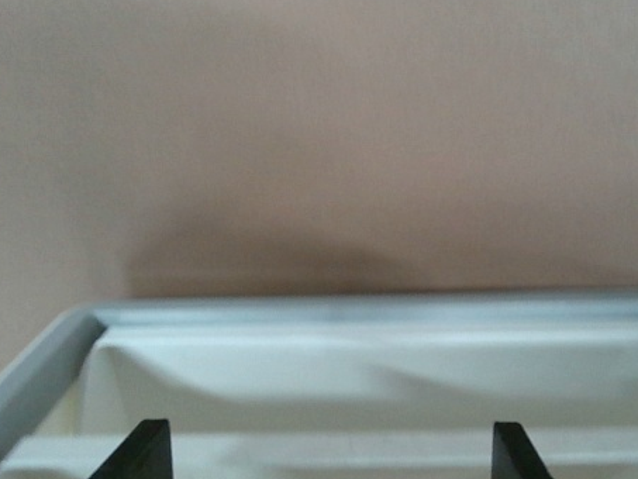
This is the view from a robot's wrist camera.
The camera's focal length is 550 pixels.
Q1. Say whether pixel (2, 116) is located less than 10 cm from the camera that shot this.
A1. No.

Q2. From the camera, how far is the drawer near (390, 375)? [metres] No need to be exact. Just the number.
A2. 0.23

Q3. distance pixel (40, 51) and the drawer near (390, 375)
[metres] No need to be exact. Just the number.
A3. 0.19

